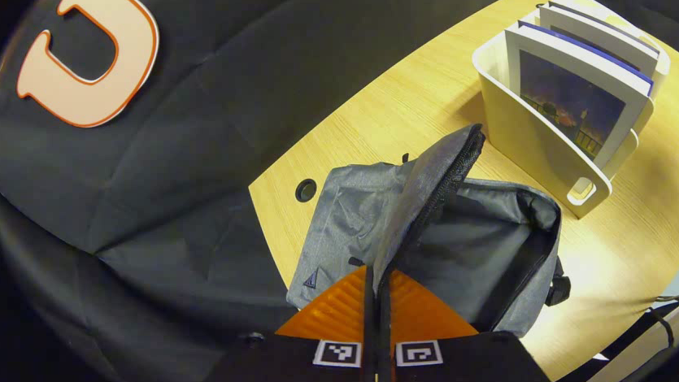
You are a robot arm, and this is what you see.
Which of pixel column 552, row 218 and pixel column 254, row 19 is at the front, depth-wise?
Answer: pixel column 552, row 218
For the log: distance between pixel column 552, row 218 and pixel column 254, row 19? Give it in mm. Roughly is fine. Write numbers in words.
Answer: five hundred forty-seven millimetres
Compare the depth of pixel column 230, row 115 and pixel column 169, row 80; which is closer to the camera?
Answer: pixel column 169, row 80
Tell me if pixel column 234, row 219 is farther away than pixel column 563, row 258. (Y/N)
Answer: Y
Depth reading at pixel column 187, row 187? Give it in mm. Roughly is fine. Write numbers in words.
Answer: five hundred thirty-three millimetres
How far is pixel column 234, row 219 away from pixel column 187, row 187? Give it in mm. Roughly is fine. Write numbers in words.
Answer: one hundred ninety-one millimetres
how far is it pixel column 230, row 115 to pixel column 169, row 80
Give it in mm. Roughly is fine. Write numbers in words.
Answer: one hundred fifty-two millimetres
